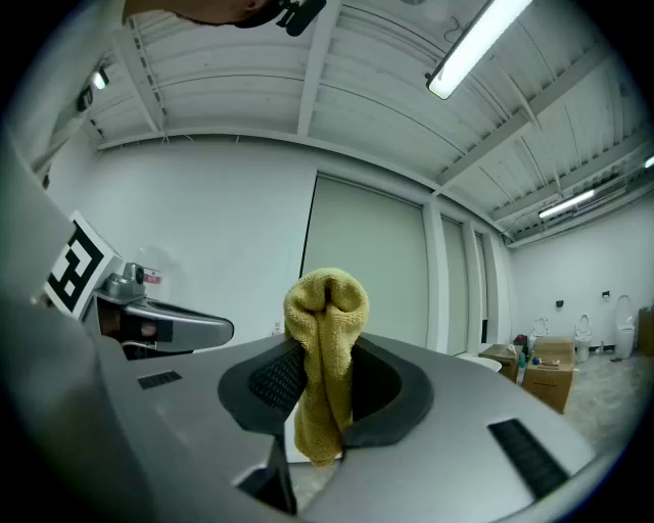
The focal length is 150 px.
the spot at pixel (x=451, y=218) depth: 217 cm.
the spot at pixel (x=252, y=304) ↔ the spot at pixel (x=214, y=248) distance: 57 cm.
camera range gap the spot at pixel (x=344, y=138) over the spot at pixel (x=214, y=248): 38 cm.
Euclidean the spot at pixel (x=346, y=385)–the spot at pixel (x=344, y=138): 203 cm.
larger camera distance the spot at pixel (x=305, y=157) or the spot at pixel (x=426, y=217): The spot at pixel (x=426, y=217).
how much farther the spot at pixel (x=252, y=304) is than the spot at pixel (x=346, y=385): 101 cm.
